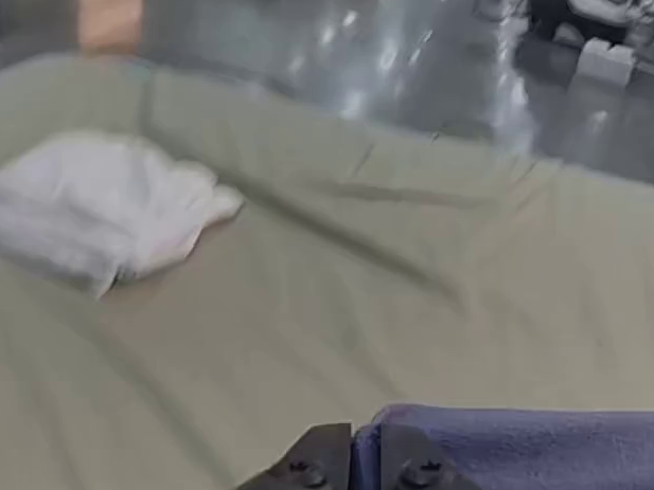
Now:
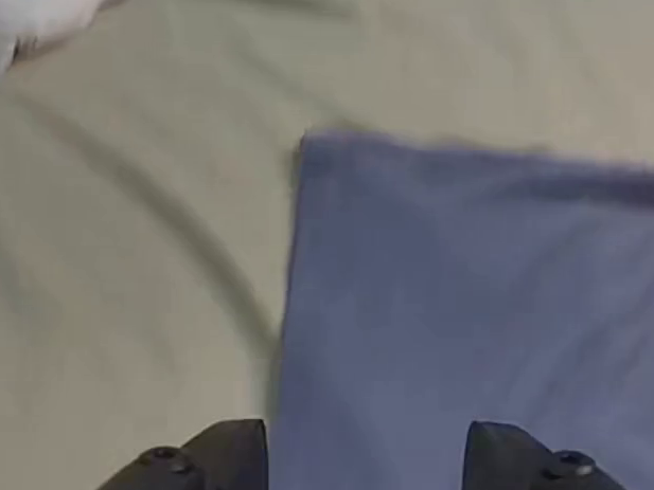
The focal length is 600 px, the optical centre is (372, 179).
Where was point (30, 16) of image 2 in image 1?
[133, 241]
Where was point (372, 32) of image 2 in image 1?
[474, 315]
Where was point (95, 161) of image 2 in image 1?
[197, 452]
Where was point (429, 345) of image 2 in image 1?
out of view
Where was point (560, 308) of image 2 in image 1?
out of view
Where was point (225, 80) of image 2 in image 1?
[328, 368]
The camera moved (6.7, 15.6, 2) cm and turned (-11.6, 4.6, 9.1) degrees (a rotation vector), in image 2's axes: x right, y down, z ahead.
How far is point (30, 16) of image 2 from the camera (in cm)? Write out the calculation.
Match in image 1: (133, 241)
Lens distortion: too large to triangulate
Estimated depth ≈ 54.2 cm
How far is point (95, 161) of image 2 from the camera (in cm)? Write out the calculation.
Match in image 1: (197, 452)
Lens distortion: too large to triangulate
Estimated depth ≈ 41.8 cm
